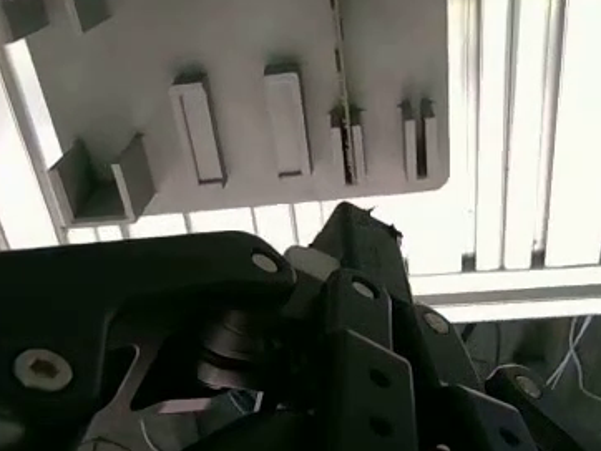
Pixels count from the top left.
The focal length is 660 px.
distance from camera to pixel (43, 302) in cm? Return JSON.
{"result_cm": 8.3}

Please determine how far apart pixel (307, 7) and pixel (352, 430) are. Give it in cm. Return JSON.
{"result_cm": 27.2}

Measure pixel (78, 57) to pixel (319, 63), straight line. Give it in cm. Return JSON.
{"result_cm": 12.1}

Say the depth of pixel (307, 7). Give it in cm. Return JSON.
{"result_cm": 32.0}

